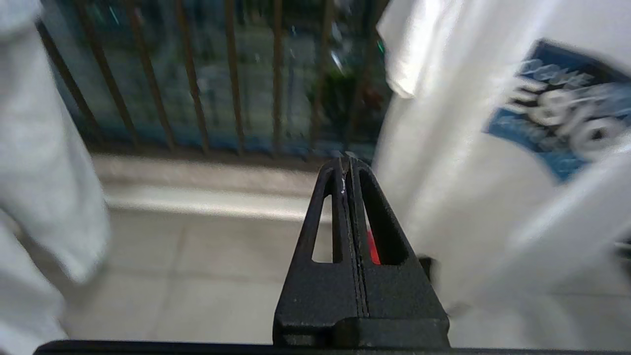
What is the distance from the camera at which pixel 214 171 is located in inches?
51.32

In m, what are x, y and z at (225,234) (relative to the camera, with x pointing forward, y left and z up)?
(1.430, 0.407, -0.245)

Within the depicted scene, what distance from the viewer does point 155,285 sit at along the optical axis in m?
1.266

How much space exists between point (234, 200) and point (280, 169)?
27.2cm

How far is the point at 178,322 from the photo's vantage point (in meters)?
1.184

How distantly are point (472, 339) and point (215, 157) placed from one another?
121.0cm

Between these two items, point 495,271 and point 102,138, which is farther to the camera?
point 102,138

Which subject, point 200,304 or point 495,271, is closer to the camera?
point 495,271

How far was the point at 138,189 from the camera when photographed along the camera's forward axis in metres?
1.383

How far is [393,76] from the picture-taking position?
487 mm

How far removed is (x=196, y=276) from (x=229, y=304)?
18.5cm

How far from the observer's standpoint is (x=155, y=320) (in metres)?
1.183

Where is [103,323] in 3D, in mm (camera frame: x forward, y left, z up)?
(1160, 782, -531)

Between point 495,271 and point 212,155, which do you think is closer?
point 495,271

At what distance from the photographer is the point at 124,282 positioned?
4.138 ft

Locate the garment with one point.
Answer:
[473, 167]

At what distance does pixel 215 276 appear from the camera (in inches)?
51.37

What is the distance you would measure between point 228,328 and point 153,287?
0.354 meters
